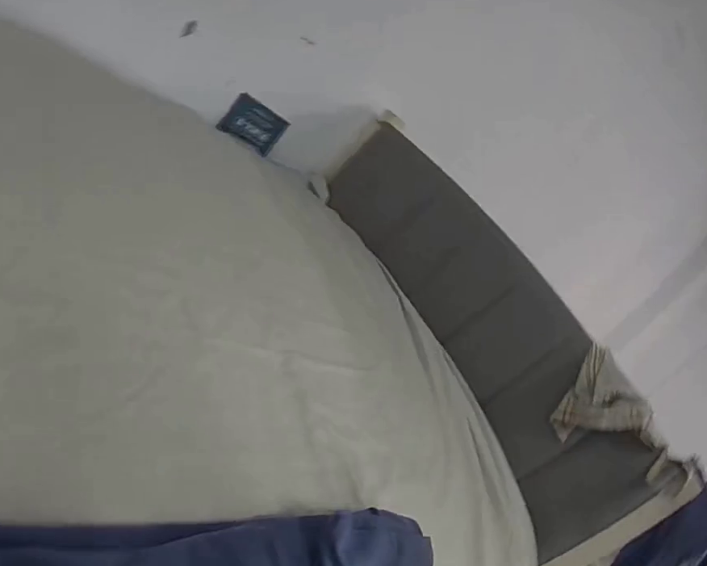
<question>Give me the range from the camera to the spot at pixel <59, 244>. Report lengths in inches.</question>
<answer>Approximately 13.6 inches</answer>
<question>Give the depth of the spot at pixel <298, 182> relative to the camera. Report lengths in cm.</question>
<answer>Approximately 123.6 centimeters</answer>
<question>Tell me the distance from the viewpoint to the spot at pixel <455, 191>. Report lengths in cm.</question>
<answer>Approximately 109.4 centimeters</answer>
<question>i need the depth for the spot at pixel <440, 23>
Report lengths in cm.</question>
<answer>Approximately 126.2 centimeters</answer>
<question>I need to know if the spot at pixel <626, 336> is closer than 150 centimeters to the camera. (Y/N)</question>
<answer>N</answer>
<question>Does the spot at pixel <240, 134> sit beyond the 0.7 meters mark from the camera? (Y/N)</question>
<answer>Y</answer>
